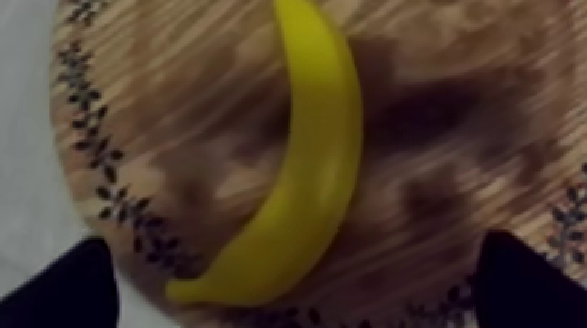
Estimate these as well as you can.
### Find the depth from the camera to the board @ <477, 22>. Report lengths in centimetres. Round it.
26 centimeters.

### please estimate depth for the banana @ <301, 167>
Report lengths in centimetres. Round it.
23 centimeters.

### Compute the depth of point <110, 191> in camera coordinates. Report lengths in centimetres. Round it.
28 centimeters.

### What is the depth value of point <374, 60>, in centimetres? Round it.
27 centimeters.

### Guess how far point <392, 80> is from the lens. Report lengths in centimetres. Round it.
26 centimeters.

